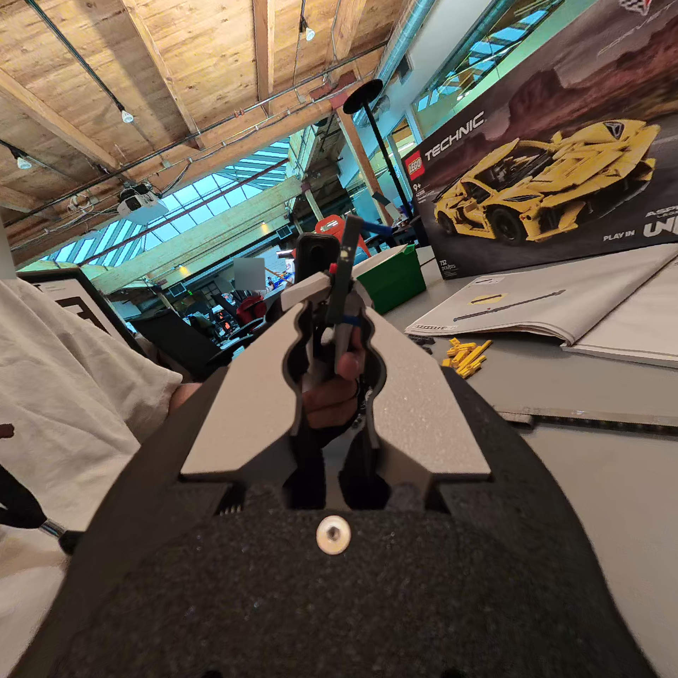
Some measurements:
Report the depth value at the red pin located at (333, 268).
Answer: approx. 5.8 inches
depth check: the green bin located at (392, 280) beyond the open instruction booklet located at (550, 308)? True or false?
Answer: true
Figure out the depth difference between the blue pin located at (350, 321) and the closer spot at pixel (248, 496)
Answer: approx. 3.7 inches
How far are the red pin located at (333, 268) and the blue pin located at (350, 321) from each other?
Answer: approx. 1.1 inches
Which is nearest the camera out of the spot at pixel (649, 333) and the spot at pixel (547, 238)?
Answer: the spot at pixel (649, 333)
